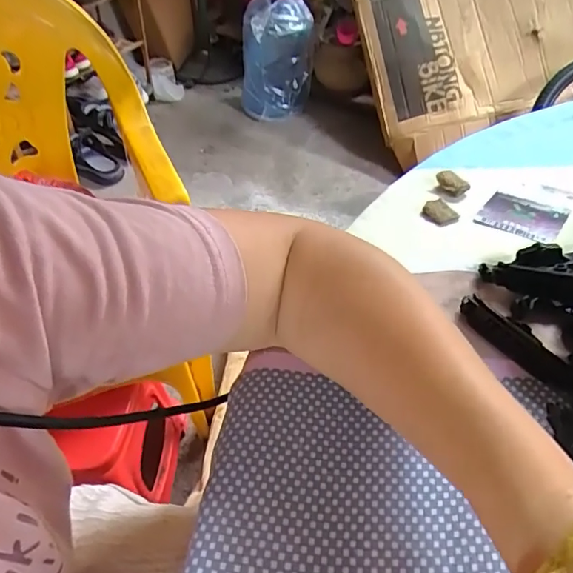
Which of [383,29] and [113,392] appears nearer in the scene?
[113,392]

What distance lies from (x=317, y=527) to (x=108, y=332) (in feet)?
0.457

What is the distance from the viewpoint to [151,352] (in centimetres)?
24.8

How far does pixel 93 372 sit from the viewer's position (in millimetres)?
247

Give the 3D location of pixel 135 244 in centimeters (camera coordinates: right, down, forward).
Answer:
(-7.2, -2.0, 24.1)

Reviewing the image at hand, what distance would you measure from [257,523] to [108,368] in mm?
107

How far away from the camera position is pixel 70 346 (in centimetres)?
22.4

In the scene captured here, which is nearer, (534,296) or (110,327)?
(110,327)

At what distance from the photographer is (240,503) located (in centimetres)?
26.0

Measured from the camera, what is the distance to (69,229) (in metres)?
0.223

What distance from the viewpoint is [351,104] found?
2.475 metres

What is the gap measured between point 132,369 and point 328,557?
132mm

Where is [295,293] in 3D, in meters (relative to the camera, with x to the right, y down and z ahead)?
(0.005, 0.004, 0.282)

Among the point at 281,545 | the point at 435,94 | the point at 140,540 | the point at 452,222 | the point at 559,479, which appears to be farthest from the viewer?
the point at 435,94

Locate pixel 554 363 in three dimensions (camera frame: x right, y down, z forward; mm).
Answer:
(163, 47, 309)

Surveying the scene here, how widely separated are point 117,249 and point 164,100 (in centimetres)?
251.7

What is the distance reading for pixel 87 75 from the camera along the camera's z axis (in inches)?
80.05

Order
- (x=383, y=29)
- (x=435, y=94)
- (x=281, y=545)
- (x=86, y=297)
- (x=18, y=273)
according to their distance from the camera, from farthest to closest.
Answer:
(x=383, y=29) → (x=435, y=94) → (x=281, y=545) → (x=86, y=297) → (x=18, y=273)

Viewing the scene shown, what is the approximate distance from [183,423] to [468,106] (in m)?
1.473

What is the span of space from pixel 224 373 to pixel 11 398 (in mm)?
876

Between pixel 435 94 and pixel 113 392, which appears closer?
pixel 113 392

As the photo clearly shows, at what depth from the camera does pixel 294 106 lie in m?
2.461

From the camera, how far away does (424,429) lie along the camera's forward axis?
0.211 metres
